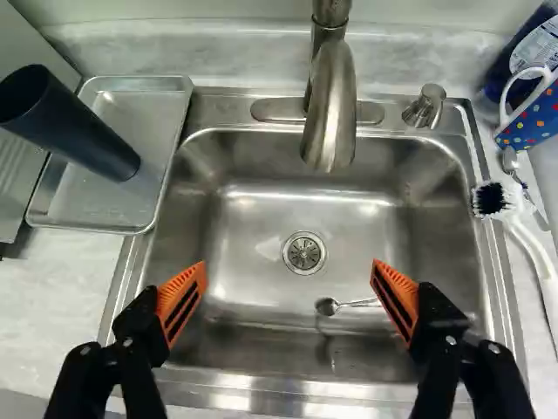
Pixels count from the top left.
(1) To move the view from the dark cup over to the faucet, should the camera pan right or left?
Solution: right
(2) Is the dark cup closer to the left or right edge of the photo?
Solution: left
(3) Suppose the photo is turned upside down. Does the drain end up nearer the bottom than the faucet?
Solution: no
(4) If a waterline drawn on the image rose steadily from its bottom edge, which of the faucet or the drain would it reach last?
Solution: the faucet
(5) If a background remover erased everything farther away than the nearer of the drain and the faucet, would the drain be erased?
Solution: yes
